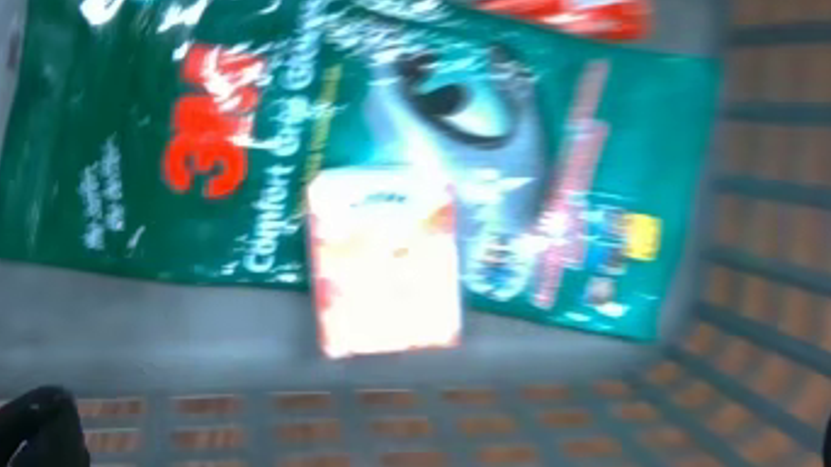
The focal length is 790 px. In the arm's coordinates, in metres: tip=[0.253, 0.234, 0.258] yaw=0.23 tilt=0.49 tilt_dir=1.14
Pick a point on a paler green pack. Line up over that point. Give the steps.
Paler green pack: pixel (232, 69)
Where the gripper would land: (284, 192)
Gap right in the image ~ -0.019 m
Gap up in the image ~ 0.049 m
Image right, in the arm's axes = (cos(yaw), sin(yaw)) = (cos(0.23), sin(0.23)) = (0.974, 0.228)
Image up, in the arm's axes = (-sin(yaw), cos(yaw)) = (-0.228, 0.974)
Move = gap right * image right + gap up * image up = -0.019 * (0.974, 0.228) + 0.049 * (-0.228, 0.974) = (-0.030, 0.043) m
Target = tip + move = (0.253, 0.234) + (-0.030, 0.043) = (0.223, 0.277) m
Length of the move = sqrt((-0.030)**2 + 0.043**2) = 0.052 m
Lined up before moving (within 0.02 m)? 0.052 >= 0.02, so no
